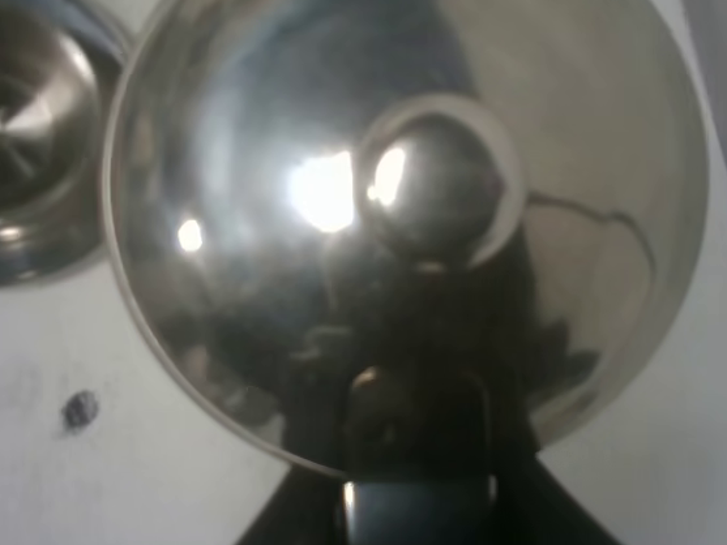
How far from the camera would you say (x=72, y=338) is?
0.240 m

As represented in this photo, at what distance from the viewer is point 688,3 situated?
0.331 m

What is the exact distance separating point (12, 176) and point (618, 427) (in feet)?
0.763

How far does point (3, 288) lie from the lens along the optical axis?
0.767ft

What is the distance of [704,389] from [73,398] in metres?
0.243

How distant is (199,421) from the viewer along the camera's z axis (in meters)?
0.253

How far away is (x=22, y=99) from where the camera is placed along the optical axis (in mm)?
224

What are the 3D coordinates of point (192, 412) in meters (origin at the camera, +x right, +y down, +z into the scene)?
(-0.054, 0.044, 0.253)

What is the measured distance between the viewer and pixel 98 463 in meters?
0.243

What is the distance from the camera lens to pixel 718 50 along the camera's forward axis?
0.333 meters

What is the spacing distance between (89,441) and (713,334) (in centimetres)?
24.4

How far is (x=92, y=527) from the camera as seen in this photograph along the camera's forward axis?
0.242 meters

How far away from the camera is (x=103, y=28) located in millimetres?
236

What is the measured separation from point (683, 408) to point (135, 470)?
0.214 m

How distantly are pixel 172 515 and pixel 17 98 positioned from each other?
132mm

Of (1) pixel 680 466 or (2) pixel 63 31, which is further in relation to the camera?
(1) pixel 680 466

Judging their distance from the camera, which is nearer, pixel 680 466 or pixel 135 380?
pixel 135 380

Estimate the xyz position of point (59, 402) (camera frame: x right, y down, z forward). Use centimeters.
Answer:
(-9.0, 3.8, 23.9)

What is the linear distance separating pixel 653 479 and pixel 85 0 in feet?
0.879

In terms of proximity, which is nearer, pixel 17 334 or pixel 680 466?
pixel 17 334

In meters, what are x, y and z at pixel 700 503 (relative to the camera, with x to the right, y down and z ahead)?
(0.138, 0.095, 0.327)
